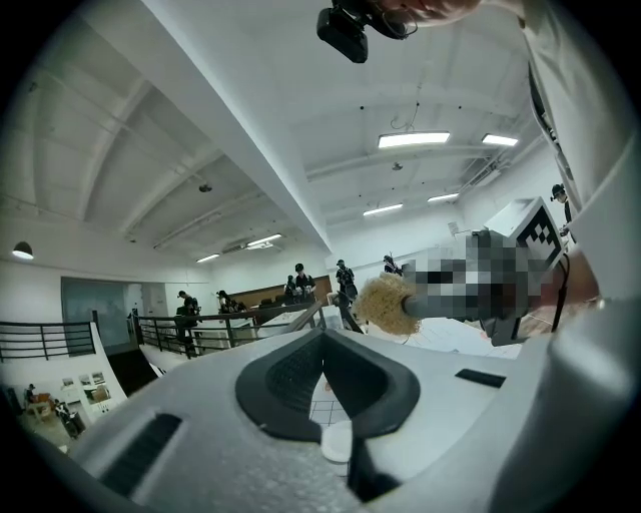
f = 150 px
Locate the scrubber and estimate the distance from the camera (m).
386,304, 0.16 m
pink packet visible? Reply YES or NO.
NO
